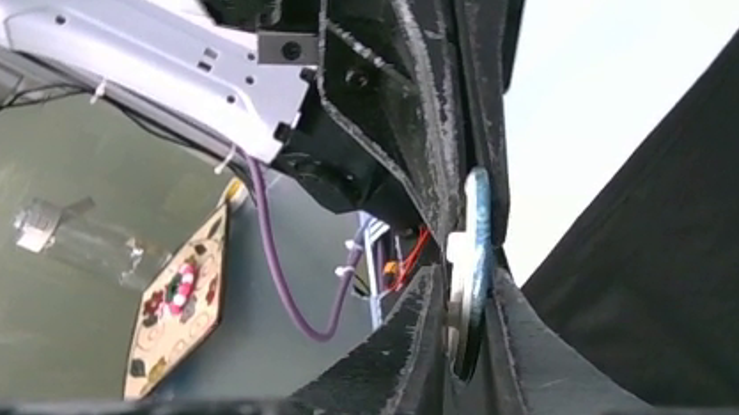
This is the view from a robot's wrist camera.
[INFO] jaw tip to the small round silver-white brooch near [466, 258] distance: 0.8 in
